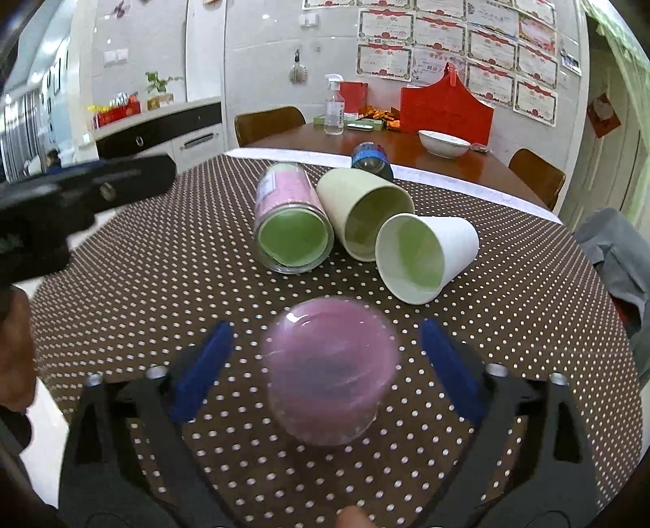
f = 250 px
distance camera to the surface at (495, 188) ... 0.47 m
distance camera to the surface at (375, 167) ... 0.34 m
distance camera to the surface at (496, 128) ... 0.95 m
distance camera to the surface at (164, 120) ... 0.96 m
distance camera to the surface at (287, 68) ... 1.13 m
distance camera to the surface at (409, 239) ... 0.21 m
